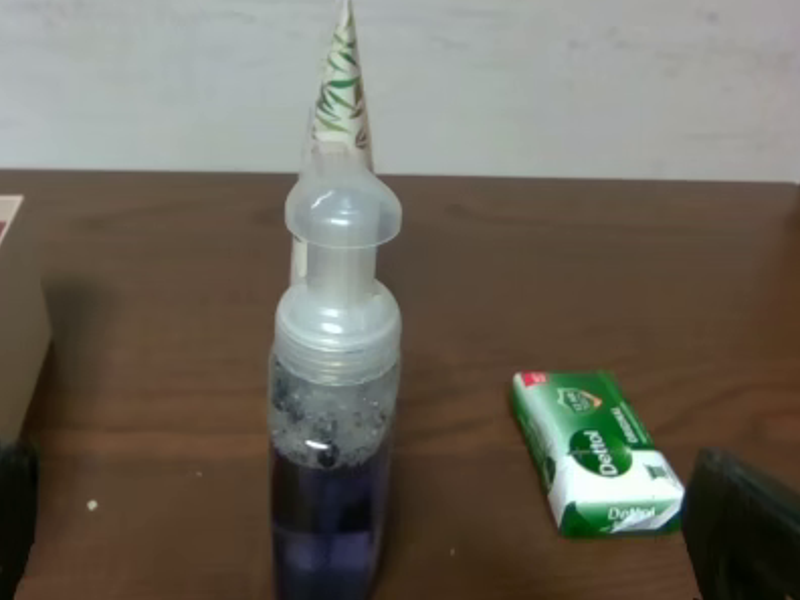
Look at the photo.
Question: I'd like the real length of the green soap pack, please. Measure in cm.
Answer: 8.4 cm

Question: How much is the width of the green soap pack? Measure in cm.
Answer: 5.4 cm

